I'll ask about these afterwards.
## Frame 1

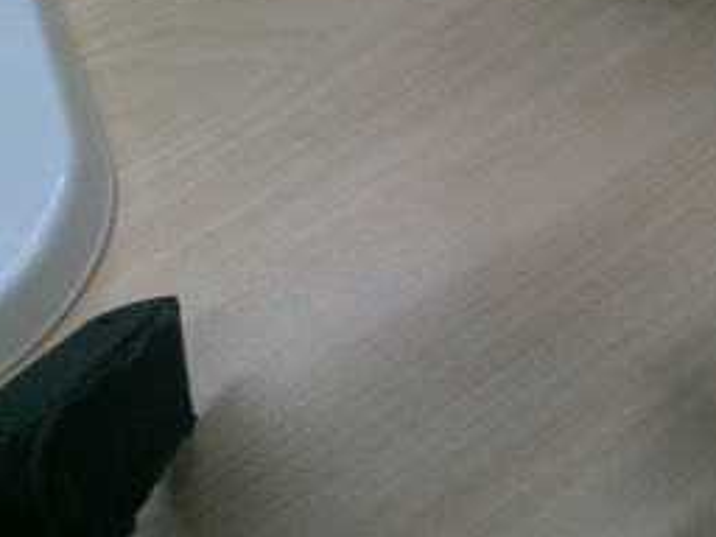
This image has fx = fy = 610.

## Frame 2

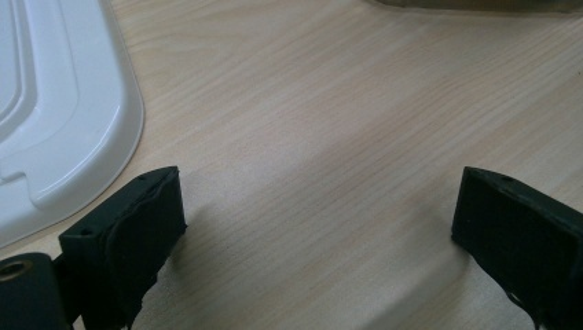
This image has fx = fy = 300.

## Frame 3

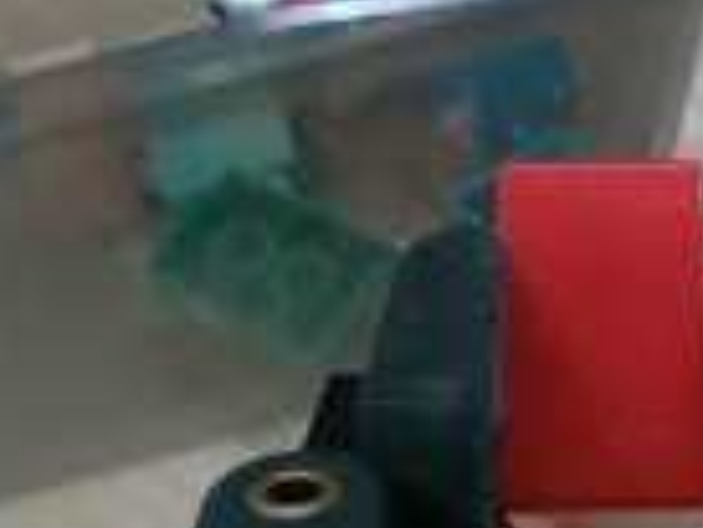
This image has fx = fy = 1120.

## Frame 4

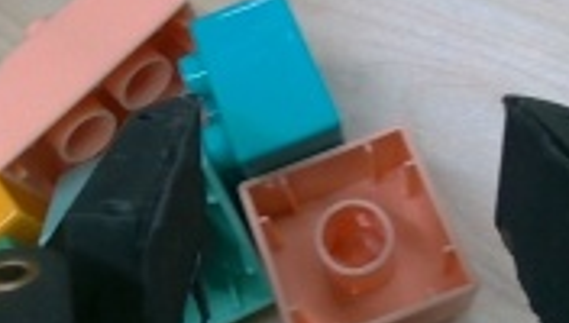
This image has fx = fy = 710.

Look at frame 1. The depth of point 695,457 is 9.2 centimetres.
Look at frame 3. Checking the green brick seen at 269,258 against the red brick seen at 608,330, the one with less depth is the red brick.
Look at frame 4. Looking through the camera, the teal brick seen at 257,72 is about 12.6 centimetres away.
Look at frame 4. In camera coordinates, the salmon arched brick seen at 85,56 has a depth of 13.3 centimetres.
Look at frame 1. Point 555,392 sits 10.0 centimetres from the camera.
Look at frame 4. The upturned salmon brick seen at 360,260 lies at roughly 12.8 centimetres from the camera.
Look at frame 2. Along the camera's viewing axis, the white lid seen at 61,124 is 11.2 centimetres out.
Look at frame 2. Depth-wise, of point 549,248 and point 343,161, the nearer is point 549,248.
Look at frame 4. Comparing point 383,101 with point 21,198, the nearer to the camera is point 21,198.
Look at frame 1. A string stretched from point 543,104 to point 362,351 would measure 6.8 centimetres.
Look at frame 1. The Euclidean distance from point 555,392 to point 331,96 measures 8.0 centimetres.
